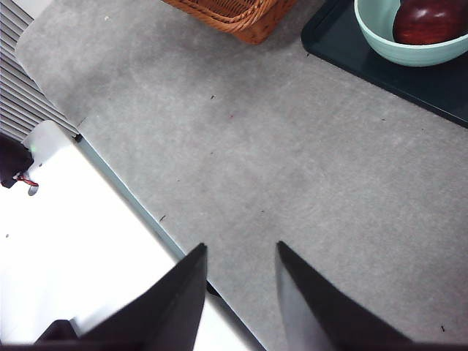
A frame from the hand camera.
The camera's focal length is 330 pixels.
direction to move the wicker basket located at (251, 20) to reach the dark tray located at (332, 36), left or right: right
Carrying the teal bowl located at (376, 14) to the wicker basket located at (251, 20) means a horizontal move to the left in the frame.
